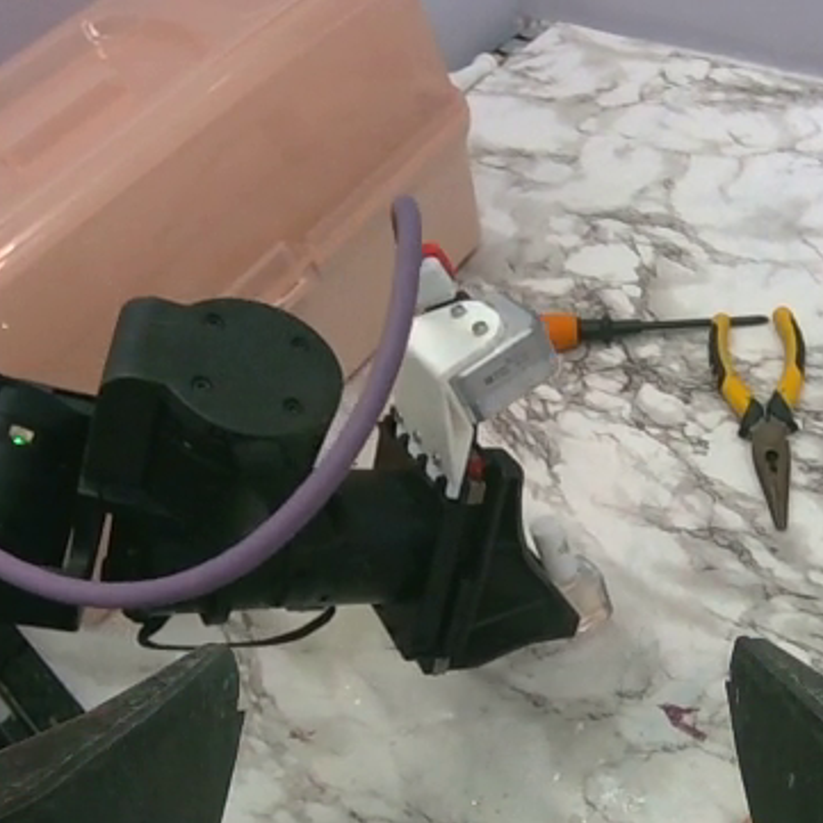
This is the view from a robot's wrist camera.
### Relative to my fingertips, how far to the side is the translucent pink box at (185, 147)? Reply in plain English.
The lateral move that lines the hand up with the translucent pink box at (185, 147) is 16.4 centimetres to the left.

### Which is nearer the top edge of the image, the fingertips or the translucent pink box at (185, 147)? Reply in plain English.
The translucent pink box at (185, 147) is closer to the top edge than the fingertips.

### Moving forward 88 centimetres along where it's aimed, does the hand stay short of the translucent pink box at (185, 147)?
No.

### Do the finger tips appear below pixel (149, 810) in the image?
No.

